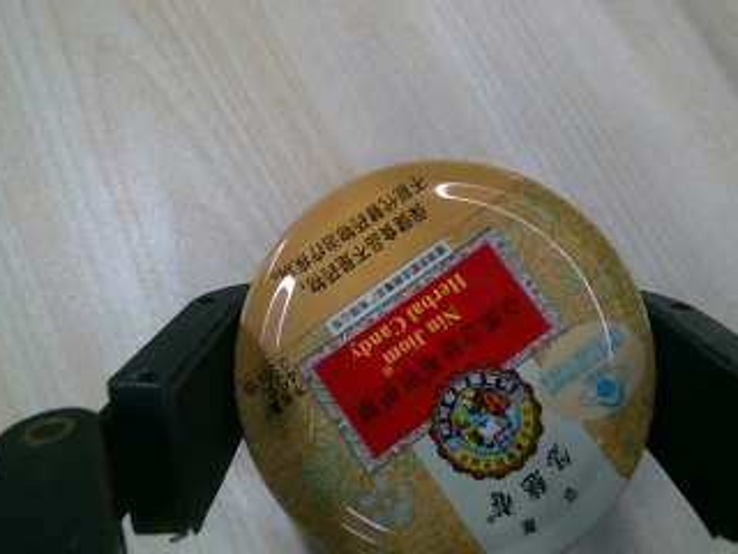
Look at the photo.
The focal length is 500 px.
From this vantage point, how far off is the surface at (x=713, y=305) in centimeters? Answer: 10.4 cm
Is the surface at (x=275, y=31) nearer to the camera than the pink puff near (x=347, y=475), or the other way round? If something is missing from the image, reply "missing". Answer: missing
